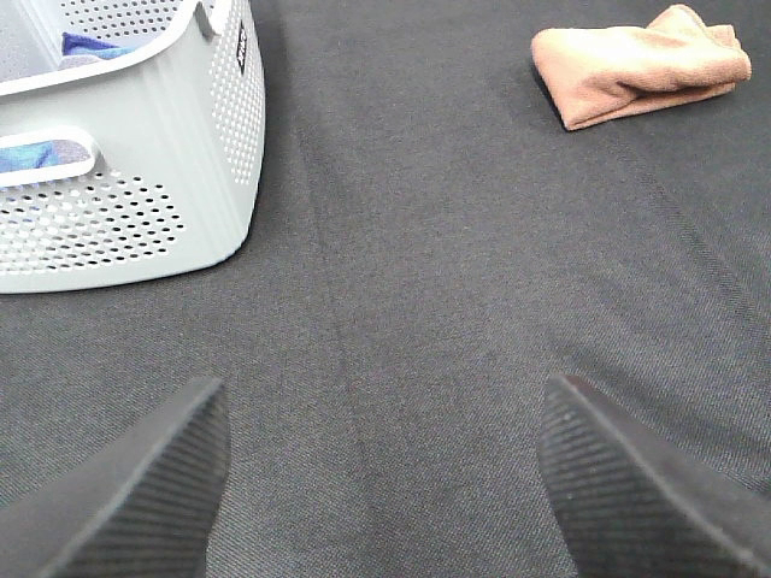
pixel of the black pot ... Not visible
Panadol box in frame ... N
basket pixel ... 134,181
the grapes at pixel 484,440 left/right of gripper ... Not found
